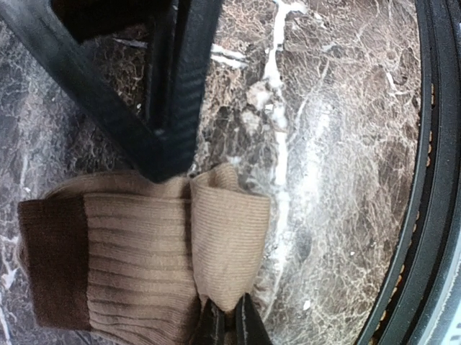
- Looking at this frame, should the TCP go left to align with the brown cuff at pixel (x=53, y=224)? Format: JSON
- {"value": true}
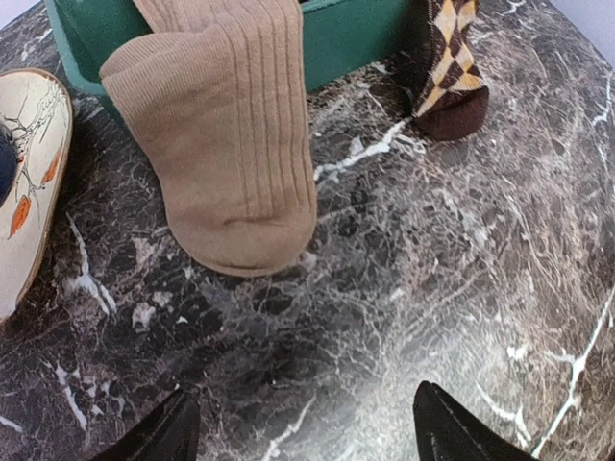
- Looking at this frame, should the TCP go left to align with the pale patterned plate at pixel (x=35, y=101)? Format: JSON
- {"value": true}
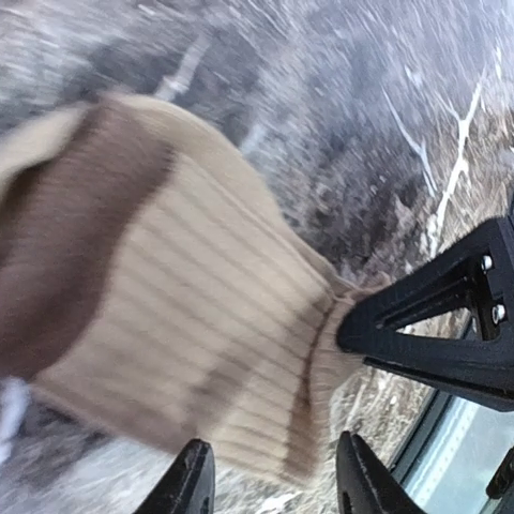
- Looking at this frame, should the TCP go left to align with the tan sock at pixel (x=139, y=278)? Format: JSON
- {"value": true}
